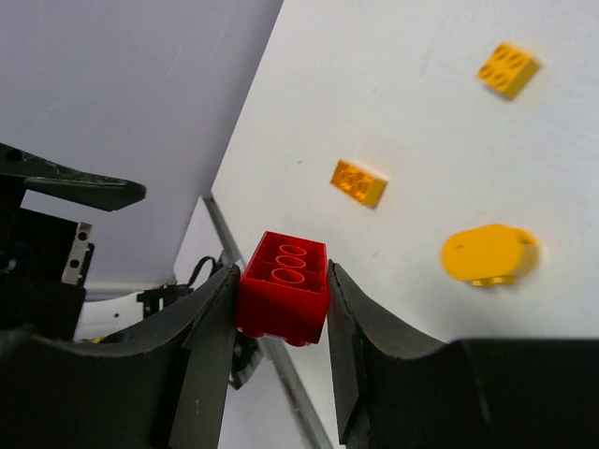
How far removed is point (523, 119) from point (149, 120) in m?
0.628

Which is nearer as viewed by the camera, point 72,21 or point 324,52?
point 324,52

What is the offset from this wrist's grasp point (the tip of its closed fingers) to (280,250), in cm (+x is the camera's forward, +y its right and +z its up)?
(1.8, -0.3, 0.7)

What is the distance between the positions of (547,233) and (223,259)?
53.9 cm

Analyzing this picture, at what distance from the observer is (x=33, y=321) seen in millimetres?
227

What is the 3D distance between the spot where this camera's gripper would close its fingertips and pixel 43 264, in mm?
192

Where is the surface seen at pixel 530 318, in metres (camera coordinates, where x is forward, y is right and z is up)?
(0.269, 0.171, -0.066)

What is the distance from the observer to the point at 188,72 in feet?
2.204

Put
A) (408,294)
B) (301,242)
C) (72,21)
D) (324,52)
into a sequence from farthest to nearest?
(72,21) → (324,52) → (408,294) → (301,242)

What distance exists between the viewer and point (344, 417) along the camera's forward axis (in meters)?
0.088

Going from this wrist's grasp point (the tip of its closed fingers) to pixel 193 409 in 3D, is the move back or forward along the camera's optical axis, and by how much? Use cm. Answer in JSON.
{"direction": "back", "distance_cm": 7.1}

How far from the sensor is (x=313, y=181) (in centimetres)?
50.5

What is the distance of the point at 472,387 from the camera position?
0.033m

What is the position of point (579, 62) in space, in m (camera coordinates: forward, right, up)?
(0.261, 0.201, 0.121)

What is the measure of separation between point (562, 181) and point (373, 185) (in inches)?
6.70

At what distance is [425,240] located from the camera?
1.148 feet

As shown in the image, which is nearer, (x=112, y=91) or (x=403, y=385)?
(x=403, y=385)

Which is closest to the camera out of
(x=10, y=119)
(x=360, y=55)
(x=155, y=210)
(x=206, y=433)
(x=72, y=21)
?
(x=206, y=433)

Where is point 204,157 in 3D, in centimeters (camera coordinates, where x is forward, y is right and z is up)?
(78.8, -20.5, 15.6)

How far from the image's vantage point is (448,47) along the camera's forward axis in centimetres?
35.1

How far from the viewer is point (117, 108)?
2.164ft

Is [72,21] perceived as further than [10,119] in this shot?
No

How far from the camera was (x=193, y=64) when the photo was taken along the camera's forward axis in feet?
2.186

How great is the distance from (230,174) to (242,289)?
24.78 inches

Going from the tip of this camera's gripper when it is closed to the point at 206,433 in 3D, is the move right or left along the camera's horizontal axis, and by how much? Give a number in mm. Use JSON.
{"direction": "left", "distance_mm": 17}

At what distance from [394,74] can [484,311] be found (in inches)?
10.50

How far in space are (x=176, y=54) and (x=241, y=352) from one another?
0.527 metres
